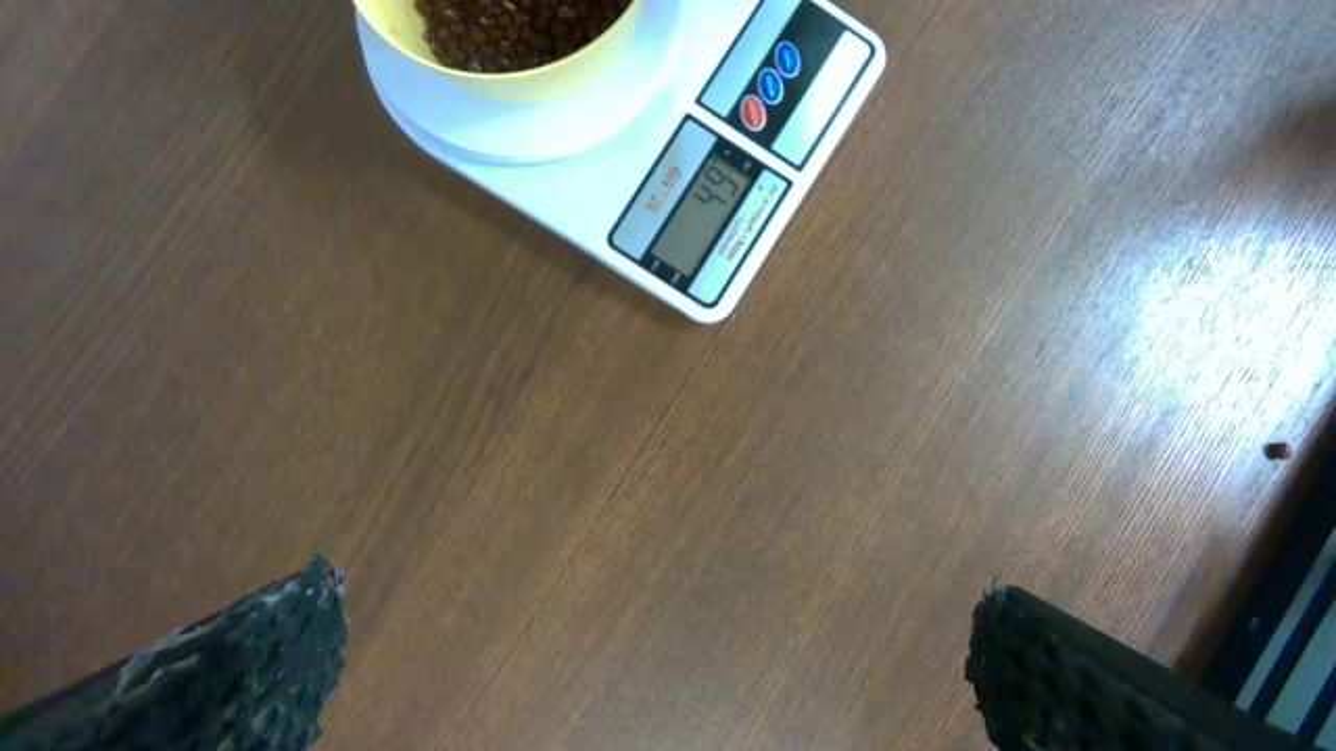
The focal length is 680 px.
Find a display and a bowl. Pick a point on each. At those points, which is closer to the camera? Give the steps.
Display: at (721, 184), depth ≈ 29.5 cm
Bowl: at (535, 84), depth ≈ 24.8 cm
Compare the depths: 24.8 < 29.5
Closer: bowl
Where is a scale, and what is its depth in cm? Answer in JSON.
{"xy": [660, 165], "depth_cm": 29.3}
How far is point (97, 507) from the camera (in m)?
0.31
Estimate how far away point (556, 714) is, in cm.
29.8
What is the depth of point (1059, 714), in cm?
8.0
